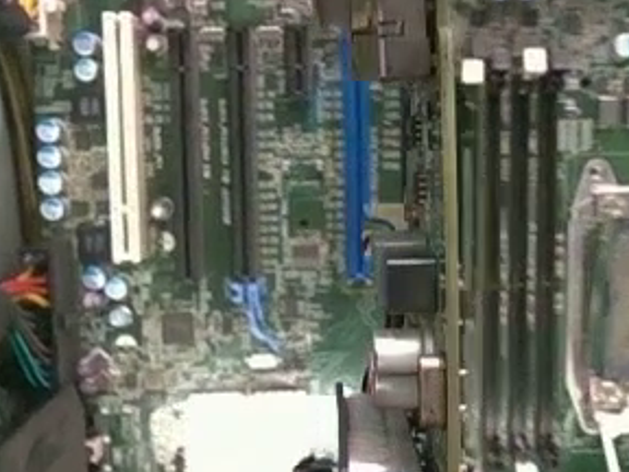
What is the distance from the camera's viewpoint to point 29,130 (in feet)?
1.01

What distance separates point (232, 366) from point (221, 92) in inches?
3.92

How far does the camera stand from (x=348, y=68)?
0.30 meters

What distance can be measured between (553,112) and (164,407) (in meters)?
0.18

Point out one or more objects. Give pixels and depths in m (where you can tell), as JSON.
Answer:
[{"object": "motherboard", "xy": [234, 134], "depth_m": 0.307}, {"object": "gpu", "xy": [405, 331]}]

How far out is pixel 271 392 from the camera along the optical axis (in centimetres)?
31.8

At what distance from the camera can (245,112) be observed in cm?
30.7

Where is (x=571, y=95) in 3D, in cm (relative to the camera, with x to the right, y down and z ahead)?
(9.3, -5.1, 30.7)

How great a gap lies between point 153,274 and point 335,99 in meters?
0.09

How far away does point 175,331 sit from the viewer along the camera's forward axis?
1.041ft

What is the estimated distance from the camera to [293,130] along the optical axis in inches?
12.17

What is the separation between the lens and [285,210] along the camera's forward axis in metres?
0.31

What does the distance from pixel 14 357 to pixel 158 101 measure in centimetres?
10.0

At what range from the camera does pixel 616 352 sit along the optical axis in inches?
12.43

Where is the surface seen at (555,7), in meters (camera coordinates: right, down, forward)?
(0.086, -0.082, 0.304)
